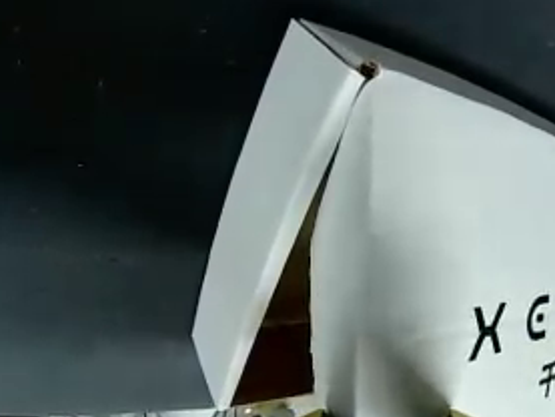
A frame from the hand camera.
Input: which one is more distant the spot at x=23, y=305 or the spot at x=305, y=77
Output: Of the spot at x=23, y=305 and the spot at x=305, y=77, the one farther from the camera is the spot at x=23, y=305.
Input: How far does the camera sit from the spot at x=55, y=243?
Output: The spot at x=55, y=243 has a depth from the camera of 13.1 cm.
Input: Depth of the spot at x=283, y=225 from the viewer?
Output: The camera sees the spot at x=283, y=225 at a depth of 10.6 cm.
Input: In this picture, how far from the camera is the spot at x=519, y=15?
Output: The spot at x=519, y=15 has a depth from the camera of 12.5 cm.
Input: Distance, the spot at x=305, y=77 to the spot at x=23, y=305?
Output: From the spot at x=305, y=77 to the spot at x=23, y=305 it is 13.1 cm.
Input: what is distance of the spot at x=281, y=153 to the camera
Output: From the viewpoint of this photo, the spot at x=281, y=153 is 10.9 cm away.
